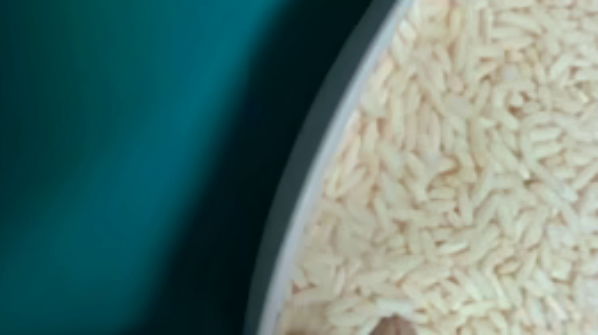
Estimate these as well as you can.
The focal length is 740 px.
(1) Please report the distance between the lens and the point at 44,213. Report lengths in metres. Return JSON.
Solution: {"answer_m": 0.10}
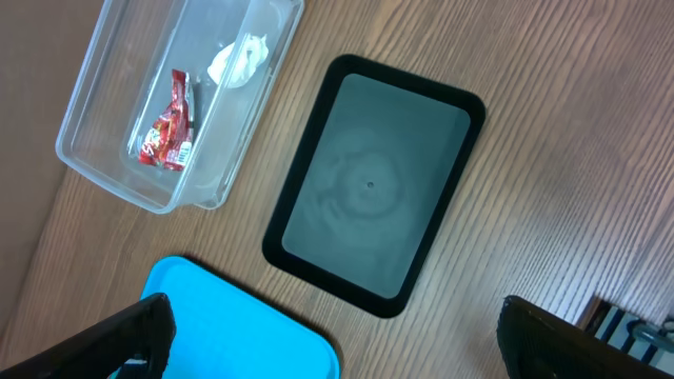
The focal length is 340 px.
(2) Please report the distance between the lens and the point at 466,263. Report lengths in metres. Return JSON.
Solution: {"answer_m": 0.41}
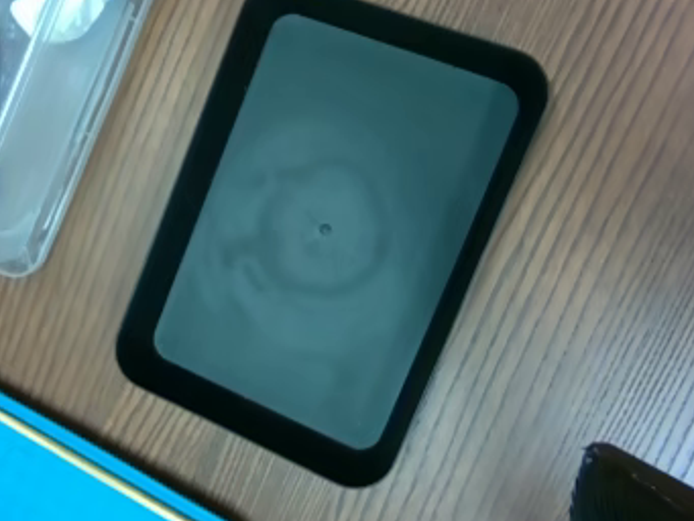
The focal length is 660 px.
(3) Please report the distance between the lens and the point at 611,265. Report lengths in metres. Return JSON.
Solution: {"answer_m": 0.42}
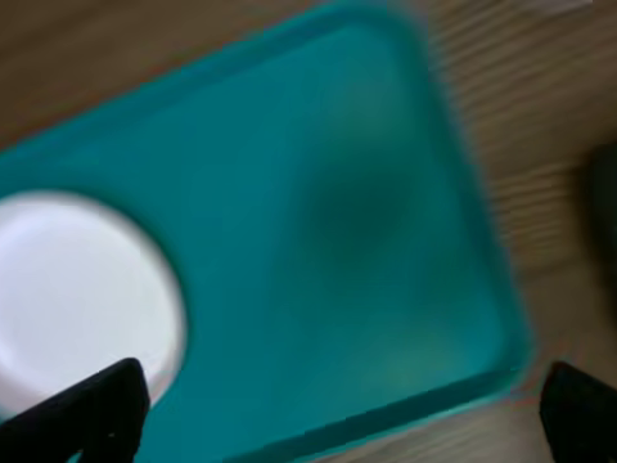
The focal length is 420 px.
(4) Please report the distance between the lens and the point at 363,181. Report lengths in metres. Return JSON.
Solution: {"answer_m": 0.30}
